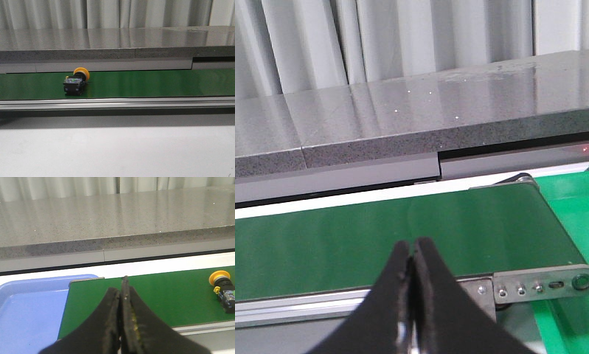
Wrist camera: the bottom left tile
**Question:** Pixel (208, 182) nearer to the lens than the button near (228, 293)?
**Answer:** No

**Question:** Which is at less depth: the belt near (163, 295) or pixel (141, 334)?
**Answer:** Pixel (141, 334)

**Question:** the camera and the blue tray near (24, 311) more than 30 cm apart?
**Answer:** Yes

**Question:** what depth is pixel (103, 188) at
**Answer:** 108.5 cm

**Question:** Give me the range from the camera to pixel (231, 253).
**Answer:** 60.9 cm

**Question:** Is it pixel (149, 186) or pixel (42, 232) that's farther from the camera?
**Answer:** Pixel (149, 186)

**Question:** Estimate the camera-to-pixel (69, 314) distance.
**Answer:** 35.4 cm

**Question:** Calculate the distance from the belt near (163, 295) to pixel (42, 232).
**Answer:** 45.8 cm

